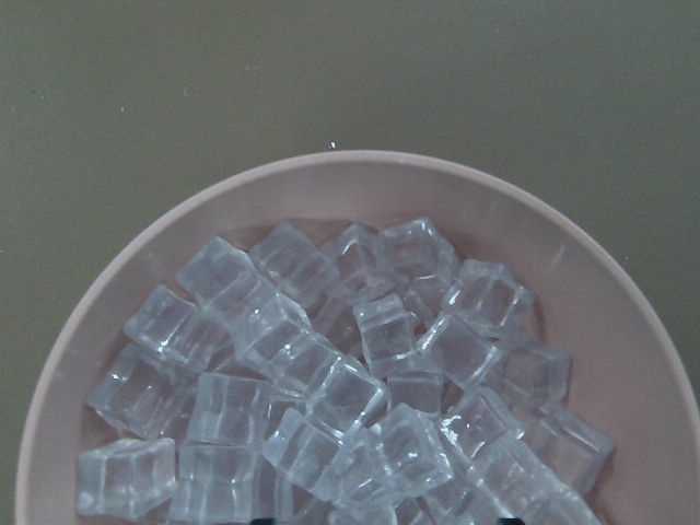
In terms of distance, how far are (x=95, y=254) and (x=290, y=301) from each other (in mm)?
125

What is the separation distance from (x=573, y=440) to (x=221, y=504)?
0.417ft

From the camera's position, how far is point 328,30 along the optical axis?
10.27 inches

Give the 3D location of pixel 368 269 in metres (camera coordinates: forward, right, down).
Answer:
(0.193, 0.007, 0.002)

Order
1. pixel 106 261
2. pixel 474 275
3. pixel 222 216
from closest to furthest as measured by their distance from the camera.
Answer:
pixel 222 216
pixel 474 275
pixel 106 261

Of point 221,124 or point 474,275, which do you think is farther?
point 221,124

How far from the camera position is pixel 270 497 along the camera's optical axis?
182 mm

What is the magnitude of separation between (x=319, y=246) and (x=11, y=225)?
0.167 meters

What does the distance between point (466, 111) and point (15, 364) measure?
255 millimetres

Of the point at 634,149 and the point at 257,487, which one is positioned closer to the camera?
the point at 257,487

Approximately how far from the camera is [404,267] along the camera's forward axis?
0.192 meters

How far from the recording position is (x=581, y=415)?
0.625 feet

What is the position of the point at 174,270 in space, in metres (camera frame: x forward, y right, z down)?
(0.171, -0.059, 0.002)

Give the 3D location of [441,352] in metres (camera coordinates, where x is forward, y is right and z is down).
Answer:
(0.190, 0.034, 0.033)

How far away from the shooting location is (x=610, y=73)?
25.8 cm

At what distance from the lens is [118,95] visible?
0.846ft

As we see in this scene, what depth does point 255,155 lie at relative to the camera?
0.837 ft

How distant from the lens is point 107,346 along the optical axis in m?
0.168

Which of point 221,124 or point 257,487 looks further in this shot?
point 221,124

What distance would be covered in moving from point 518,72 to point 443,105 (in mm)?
42

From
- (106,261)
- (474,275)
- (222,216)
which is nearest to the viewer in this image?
(222,216)

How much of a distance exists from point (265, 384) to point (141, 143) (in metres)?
0.146

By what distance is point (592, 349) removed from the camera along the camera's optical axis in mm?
184
